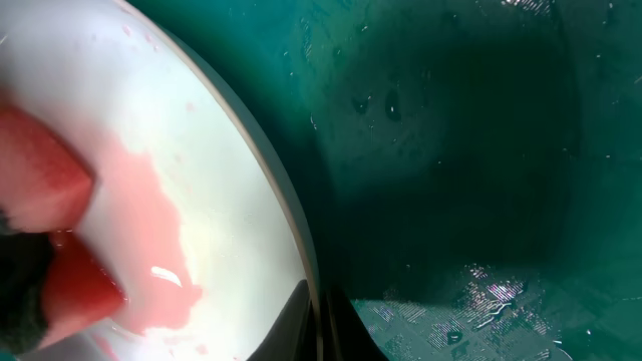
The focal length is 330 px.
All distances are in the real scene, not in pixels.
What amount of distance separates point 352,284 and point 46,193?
118mm

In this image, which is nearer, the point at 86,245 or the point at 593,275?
the point at 593,275

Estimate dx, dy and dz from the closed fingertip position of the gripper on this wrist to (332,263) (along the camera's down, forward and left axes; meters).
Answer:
(-0.010, 0.003, -0.005)

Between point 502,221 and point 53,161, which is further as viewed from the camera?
point 53,161

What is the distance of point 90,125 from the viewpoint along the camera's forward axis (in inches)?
4.49

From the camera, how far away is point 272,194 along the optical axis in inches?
3.76

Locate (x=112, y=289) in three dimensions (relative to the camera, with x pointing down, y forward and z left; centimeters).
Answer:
(4.7, 13.7, 8.7)

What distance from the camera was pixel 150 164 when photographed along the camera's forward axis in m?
0.110

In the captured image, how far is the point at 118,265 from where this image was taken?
0.435 ft

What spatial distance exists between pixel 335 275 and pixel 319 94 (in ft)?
0.175

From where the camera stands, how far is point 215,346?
126 millimetres

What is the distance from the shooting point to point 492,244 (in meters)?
0.080

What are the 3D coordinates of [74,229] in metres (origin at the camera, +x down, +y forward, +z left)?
(0.021, 0.136, 0.103)

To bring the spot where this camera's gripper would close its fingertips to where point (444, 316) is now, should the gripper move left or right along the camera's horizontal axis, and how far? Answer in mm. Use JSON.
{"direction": "right", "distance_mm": 35}

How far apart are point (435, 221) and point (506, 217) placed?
0.016 meters

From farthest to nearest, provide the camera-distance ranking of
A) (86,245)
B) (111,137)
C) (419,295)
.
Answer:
(86,245) → (111,137) → (419,295)

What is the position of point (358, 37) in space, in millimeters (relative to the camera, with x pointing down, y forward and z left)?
(-33, 76, -9)

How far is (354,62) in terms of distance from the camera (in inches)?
3.07

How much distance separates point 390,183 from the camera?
0.275 ft

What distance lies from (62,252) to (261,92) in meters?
0.118

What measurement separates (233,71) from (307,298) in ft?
0.208

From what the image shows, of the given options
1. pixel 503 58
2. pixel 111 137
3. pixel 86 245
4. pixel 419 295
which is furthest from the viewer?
pixel 86 245

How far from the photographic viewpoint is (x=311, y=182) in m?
0.092

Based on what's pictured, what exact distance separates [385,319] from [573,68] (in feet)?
0.257

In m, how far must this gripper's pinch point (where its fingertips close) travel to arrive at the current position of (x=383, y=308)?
0.020

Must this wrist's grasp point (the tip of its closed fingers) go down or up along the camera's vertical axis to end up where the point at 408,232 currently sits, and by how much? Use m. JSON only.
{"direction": "up", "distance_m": 0.021}
